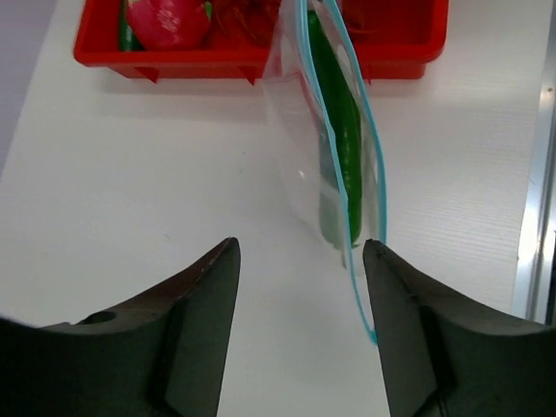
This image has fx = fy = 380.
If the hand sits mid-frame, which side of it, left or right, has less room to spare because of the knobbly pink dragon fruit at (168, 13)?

left

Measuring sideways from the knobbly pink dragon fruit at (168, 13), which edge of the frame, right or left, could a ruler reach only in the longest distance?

right

